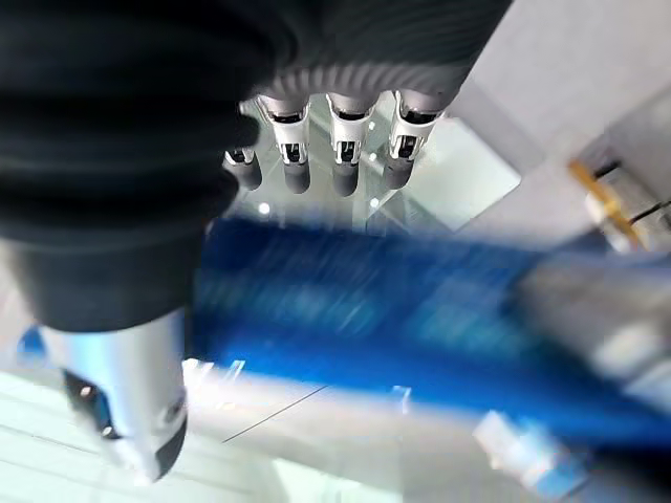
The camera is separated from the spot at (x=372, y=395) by 12 cm.
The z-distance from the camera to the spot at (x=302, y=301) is 13 cm.
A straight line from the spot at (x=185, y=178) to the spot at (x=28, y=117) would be 2 cm long.
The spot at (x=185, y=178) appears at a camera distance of 6 cm.
